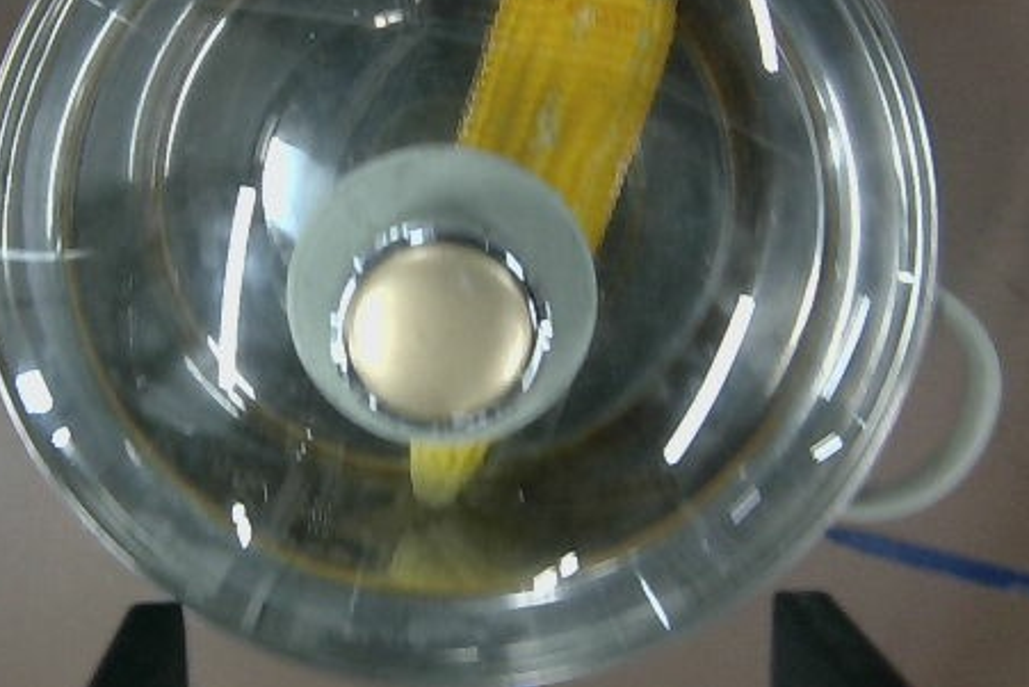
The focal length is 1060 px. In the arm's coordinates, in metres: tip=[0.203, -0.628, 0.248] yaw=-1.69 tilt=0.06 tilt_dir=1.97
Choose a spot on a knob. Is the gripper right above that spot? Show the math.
Knob: at (443, 332)
Where the gripper would land: (459, 305)
Offset right in the picture ≈ -0.004 m
Offset up in the picture ≈ 0.034 m, ignoring height (the point only appears below the landing spot because of the viewpoint)
Picture right, in the arm's axes = (cos(yaw), sin(yaw)) = (cos(-1.69), sin(-1.69)) = (-0.119, -0.993)
Picture up, in the arm's axes = (-sin(yaw), cos(yaw)) = (0.993, -0.119)
Move = offset right × picture right + offset up × picture up = -0.004 × (-0.119, -0.993) + 0.034 × (0.993, -0.119) = (0.034, 0.000) m
Target = tip + move = (0.203, -0.628) + (0.034, 0.000) = (0.237, -0.628) m
Length of the move = √(0.034² + 0.000²) = 0.034 m
Lined up (within 0.02 m)? 0.034 ≥ 0.02, so no
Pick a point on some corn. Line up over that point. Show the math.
Corn: at (578, 99)
Where the gripper would land: (459, 305)
Offset right in the picture ≈ 0.034 m
Offset up in the picture ≈ 0.078 m
Picture right, in the arm's axes = (cos(yaw), sin(yaw)) = (cos(-1.69), sin(-1.69)) = (-0.119, -0.993)
Picture up, in the arm's axes = (-sin(yaw), cos(yaw)) = (0.993, -0.119)
Move = offset right × picture right + offset up × picture up = 0.034 × (-0.119, -0.993) + 0.078 × (0.993, -0.119) = (0.073, -0.043) m
Target = tip + move = (0.203, -0.628) + (0.073, -0.043) = (0.276, -0.671) m
Length of the move = √(0.073² + (-0.043)²) = 0.085 m
Lined up already (within 0.02 m)? 0.085 ≥ 0.02, so no
